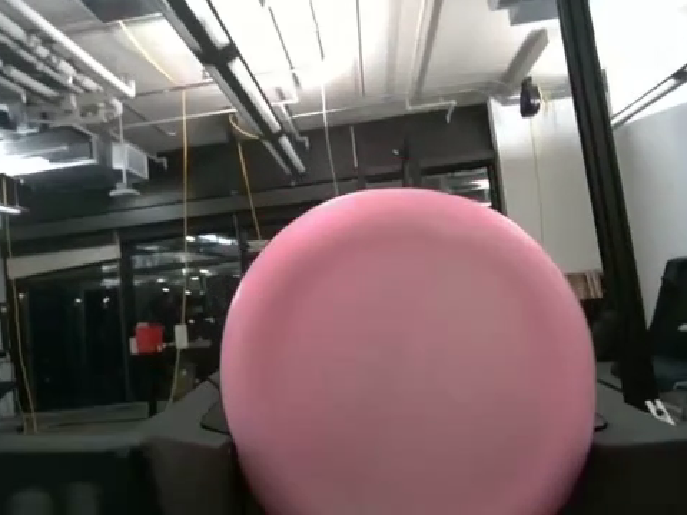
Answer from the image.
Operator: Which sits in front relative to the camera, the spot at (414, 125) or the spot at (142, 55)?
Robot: The spot at (142, 55)
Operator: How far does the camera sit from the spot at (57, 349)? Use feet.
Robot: 13.6 feet
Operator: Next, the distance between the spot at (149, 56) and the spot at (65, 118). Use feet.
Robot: 2.5 feet
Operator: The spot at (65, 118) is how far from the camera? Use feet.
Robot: 10.5 feet
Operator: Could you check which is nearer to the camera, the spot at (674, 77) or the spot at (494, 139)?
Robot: The spot at (674, 77)
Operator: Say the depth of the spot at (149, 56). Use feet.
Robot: 10.2 feet
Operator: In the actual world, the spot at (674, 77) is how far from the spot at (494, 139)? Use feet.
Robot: 4.4 feet
